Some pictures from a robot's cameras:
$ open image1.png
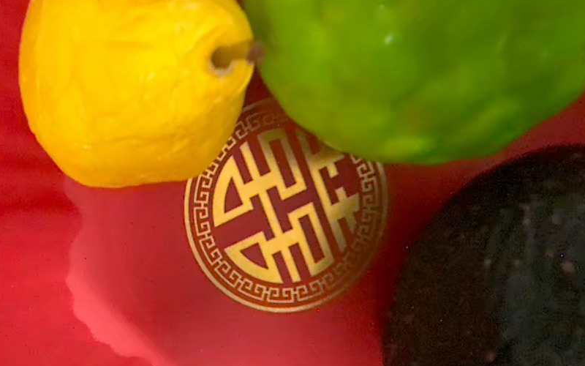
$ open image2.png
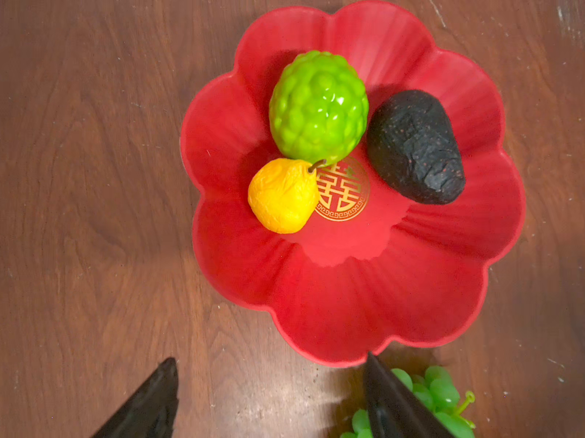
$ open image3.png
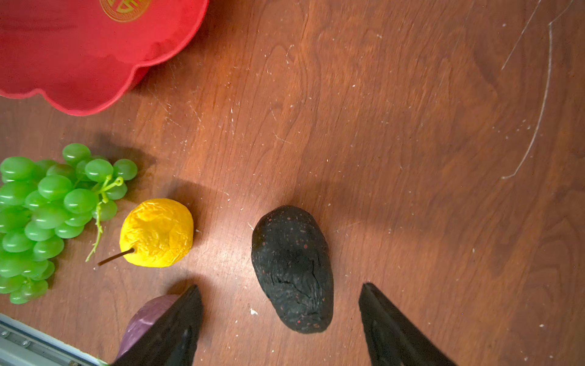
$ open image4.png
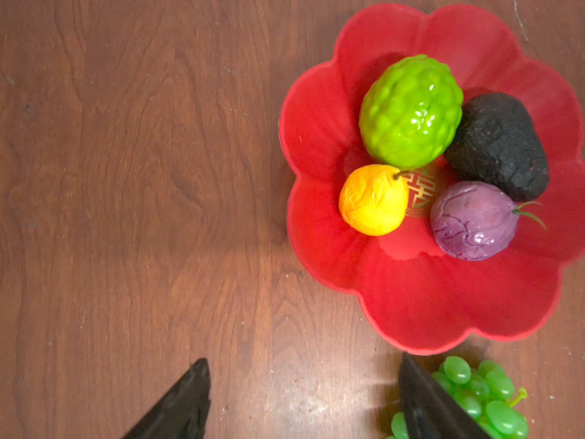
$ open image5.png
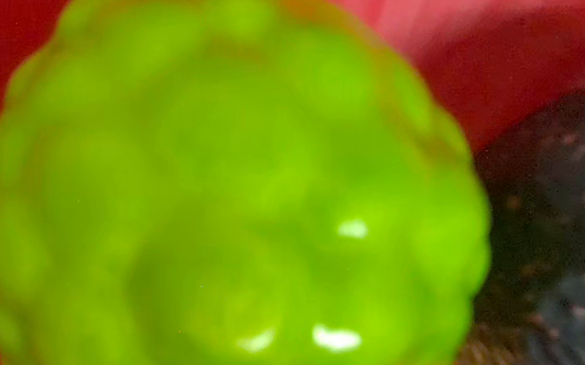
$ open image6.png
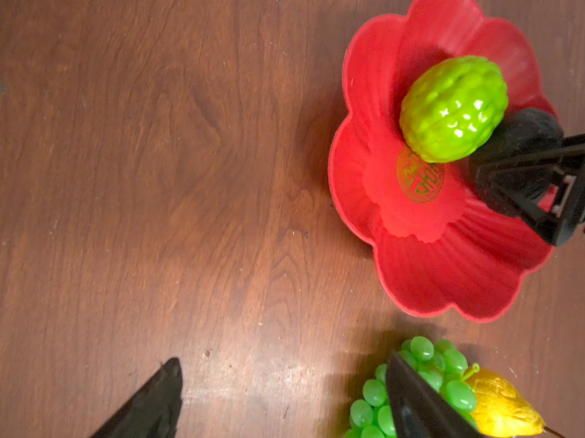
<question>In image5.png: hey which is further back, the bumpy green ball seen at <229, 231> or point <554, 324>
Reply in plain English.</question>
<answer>Point <554, 324> is deeper.</answer>
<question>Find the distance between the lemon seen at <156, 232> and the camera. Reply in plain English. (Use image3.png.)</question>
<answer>Around 15.3 centimetres.</answer>
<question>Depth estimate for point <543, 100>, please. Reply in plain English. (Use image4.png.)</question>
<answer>Maybe 19.8 centimetres.</answer>
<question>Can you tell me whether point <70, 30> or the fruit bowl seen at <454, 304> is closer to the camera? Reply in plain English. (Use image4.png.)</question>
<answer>The fruit bowl seen at <454, 304>, by the look of it.</answer>
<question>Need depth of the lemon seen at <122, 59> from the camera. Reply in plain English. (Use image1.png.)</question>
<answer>The depth is 8.8 centimetres.</answer>
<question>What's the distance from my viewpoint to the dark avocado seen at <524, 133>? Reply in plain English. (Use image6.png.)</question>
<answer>Close to 20.8 centimetres.</answer>
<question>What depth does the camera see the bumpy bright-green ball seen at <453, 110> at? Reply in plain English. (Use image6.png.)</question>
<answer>19.0 centimetres, roughly.</answer>
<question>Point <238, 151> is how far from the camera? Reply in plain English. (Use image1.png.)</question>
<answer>15.2 centimetres from the camera.</answer>
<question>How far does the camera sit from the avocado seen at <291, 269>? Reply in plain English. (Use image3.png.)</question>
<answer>Looks like 13.0 centimetres.</answer>
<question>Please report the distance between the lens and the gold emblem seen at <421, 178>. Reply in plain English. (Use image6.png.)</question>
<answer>The gold emblem seen at <421, 178> sits about 24.7 centimetres away.</answer>
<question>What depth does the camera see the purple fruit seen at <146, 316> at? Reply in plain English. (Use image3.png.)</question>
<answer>It's roughly 16.6 centimetres from the lens.</answer>
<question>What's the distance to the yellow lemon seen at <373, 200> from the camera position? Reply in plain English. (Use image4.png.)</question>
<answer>17.6 centimetres or so.</answer>
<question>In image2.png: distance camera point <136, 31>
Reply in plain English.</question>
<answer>Its depth is about 21.4 centimetres.</answer>
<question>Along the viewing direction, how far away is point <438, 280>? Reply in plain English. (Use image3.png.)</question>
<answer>Maybe 17.2 centimetres.</answer>
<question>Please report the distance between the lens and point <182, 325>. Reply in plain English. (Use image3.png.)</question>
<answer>Roughly 7.3 centimetres from the viewpoint.</answer>
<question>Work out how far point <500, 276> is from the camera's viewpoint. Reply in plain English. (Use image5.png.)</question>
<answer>The camera is 9.4 centimetres from point <500, 276>.</answer>
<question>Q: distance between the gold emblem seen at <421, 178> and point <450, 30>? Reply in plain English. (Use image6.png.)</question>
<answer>Around 11.8 centimetres.</answer>
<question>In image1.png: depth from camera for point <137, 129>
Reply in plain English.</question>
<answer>It's roughly 9.3 centimetres from the lens.</answer>
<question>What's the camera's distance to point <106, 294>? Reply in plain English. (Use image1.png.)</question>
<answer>It's about 14.1 centimetres away.</answer>
